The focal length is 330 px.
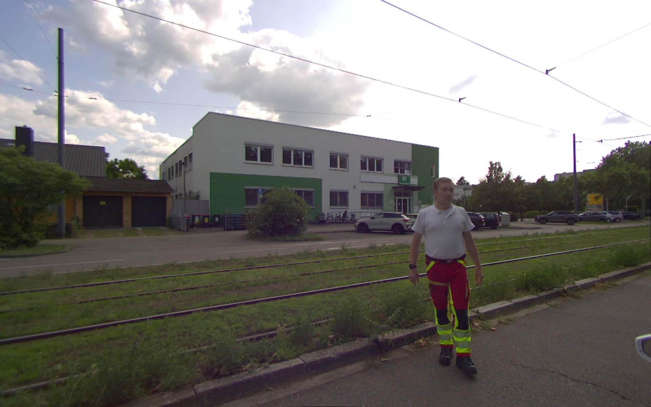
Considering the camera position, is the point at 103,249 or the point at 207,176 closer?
the point at 103,249

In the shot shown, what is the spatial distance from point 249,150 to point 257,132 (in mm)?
5517

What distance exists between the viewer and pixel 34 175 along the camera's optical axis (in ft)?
44.4

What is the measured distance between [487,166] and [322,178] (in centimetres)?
2479

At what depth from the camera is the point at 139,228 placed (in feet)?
75.0

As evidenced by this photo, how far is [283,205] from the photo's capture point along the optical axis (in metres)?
20.6

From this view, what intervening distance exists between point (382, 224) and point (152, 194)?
17.7 meters

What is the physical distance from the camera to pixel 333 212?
34686 millimetres

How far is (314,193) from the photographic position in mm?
33376

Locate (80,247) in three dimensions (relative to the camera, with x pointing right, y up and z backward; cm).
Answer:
(-1052, -168, -1421)

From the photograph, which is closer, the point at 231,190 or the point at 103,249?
the point at 103,249

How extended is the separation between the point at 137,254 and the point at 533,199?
170 feet

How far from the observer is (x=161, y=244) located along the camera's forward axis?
15161 millimetres

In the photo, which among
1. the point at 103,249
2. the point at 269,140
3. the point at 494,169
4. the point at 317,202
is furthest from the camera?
the point at 494,169

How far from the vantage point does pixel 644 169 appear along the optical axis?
4800cm

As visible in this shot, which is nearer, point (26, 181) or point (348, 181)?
point (26, 181)

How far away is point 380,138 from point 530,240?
2561cm

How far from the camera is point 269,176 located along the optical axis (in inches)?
1208

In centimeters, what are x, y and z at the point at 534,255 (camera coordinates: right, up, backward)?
(625, -145, -1012)

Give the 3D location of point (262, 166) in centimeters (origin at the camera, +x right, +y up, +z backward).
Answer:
(-594, 346, -3036)

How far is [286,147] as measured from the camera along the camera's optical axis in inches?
1253

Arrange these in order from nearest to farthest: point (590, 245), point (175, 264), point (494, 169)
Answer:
point (175, 264) → point (590, 245) → point (494, 169)

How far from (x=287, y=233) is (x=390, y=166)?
23517 mm
